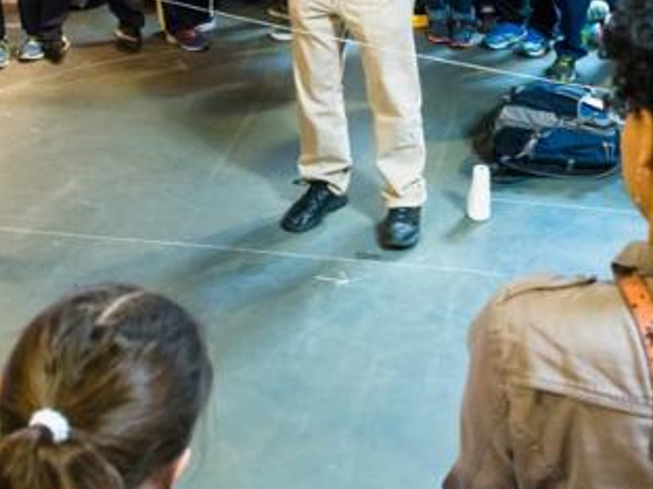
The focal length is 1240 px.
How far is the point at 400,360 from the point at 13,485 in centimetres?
231

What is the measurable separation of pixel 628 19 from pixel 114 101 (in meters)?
4.07

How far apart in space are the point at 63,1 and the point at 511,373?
469 centimetres

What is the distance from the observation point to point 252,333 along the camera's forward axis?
11.8 feet

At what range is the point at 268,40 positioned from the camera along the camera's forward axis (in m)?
5.78

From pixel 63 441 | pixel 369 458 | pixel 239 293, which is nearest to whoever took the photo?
pixel 63 441

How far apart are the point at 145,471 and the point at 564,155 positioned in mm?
3325

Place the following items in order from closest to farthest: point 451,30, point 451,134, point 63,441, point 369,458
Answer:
1. point 63,441
2. point 369,458
3. point 451,134
4. point 451,30

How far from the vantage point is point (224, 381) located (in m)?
3.40

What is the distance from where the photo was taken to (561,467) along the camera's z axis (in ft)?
4.41

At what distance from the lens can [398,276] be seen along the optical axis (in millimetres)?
3878

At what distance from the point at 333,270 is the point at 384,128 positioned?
0.50m

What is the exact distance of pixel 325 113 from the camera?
13.5 feet

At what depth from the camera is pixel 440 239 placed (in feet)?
13.5

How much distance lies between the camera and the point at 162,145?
4788mm

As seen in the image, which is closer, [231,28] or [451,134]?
[451,134]

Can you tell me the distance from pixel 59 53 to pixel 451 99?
6.01 ft

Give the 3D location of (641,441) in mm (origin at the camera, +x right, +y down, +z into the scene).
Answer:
(322, 200, 1293)

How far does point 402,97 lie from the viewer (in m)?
3.97

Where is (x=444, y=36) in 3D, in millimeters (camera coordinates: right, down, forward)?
(549, -966, 5681)

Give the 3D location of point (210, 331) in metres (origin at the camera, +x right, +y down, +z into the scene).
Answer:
(-0.33, 0.25, 3.61)

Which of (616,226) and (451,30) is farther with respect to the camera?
(451,30)

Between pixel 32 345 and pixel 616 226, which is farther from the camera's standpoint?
pixel 616 226
